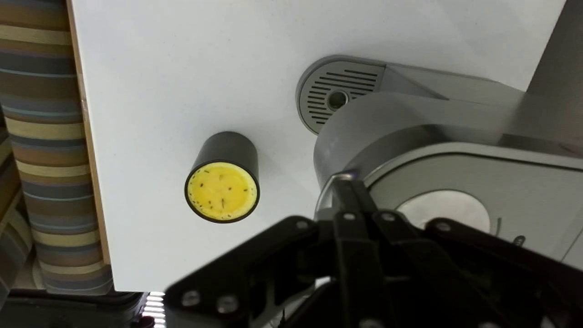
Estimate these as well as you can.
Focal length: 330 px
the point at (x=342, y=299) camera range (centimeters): 8
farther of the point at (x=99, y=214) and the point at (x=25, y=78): point at (x=99, y=214)
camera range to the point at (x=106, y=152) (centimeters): 47
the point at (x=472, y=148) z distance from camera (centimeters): 17
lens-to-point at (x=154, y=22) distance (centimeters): 40
